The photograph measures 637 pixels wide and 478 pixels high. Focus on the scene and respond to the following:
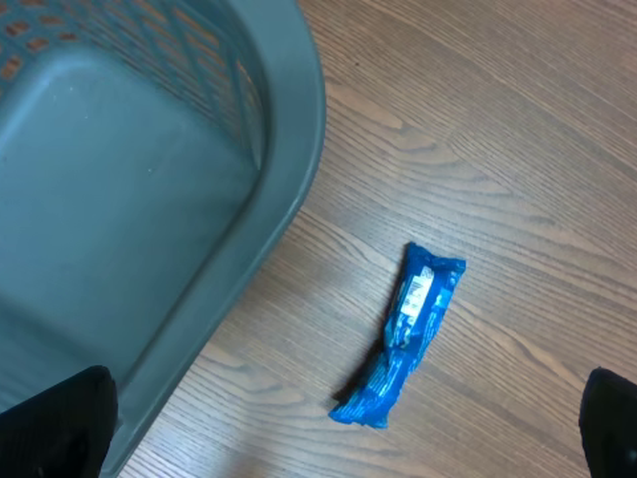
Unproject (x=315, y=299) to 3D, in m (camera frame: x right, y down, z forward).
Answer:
(-0.002, 0.060, 0.430)

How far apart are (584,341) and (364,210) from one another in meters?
0.270

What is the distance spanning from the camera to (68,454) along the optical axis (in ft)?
0.254

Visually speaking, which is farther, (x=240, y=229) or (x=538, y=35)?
(x=538, y=35)

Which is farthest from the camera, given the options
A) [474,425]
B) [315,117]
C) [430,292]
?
[474,425]

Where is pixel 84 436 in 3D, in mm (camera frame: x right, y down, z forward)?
(-42, 36, 80)

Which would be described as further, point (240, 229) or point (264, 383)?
point (264, 383)

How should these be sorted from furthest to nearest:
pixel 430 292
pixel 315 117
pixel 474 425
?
pixel 474 425 → pixel 430 292 → pixel 315 117

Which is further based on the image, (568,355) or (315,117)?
(568,355)

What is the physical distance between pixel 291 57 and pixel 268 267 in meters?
0.301

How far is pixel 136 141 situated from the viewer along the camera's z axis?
41.6 centimetres

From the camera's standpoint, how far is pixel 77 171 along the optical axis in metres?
0.417

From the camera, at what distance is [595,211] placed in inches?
16.82

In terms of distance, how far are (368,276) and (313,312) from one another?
0.065 meters

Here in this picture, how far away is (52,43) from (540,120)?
46.5cm

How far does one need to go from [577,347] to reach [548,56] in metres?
0.304

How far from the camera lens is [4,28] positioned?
0.353 meters

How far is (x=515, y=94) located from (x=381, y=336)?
0.282 meters

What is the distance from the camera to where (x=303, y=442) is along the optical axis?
433 mm

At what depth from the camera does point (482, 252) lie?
1.404 ft

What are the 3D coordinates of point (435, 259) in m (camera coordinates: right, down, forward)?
(0.118, 0.021, 0.422)

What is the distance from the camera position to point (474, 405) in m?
0.431

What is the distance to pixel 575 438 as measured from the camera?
0.432 meters
